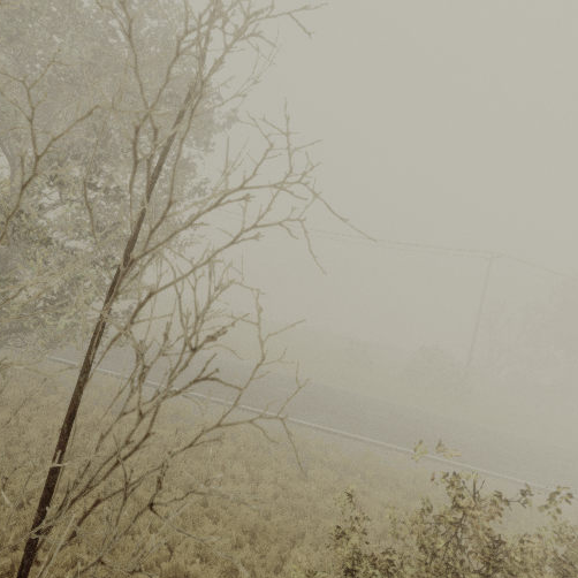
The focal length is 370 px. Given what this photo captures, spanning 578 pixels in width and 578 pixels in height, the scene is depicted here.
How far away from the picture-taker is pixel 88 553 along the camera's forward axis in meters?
8.16

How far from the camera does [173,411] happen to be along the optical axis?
15.1 meters

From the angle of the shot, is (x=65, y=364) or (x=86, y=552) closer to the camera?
(x=86, y=552)

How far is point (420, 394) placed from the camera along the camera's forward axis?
28.9 metres

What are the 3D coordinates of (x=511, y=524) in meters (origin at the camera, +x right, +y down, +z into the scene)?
(7.85, 8.30, 13.60)

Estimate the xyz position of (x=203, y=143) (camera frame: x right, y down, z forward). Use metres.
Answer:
(-3.03, -5.13, 12.69)

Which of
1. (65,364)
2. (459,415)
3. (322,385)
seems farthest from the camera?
(459,415)

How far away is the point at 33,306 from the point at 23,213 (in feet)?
15.2

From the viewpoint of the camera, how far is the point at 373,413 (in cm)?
2102

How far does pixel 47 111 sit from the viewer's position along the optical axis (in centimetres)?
1121

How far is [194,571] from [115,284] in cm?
762

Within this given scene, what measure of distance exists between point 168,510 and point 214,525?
1.25 meters

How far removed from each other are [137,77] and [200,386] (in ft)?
55.4

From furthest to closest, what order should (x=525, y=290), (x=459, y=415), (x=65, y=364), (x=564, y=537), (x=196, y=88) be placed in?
(x=525, y=290) → (x=459, y=415) → (x=65, y=364) → (x=564, y=537) → (x=196, y=88)

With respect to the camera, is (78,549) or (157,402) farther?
(78,549)

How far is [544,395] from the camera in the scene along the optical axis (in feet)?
105

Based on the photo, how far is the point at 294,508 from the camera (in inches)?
461

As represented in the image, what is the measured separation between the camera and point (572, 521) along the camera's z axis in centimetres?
1387

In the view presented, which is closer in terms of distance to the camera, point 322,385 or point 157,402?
point 157,402

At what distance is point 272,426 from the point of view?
55.0 feet
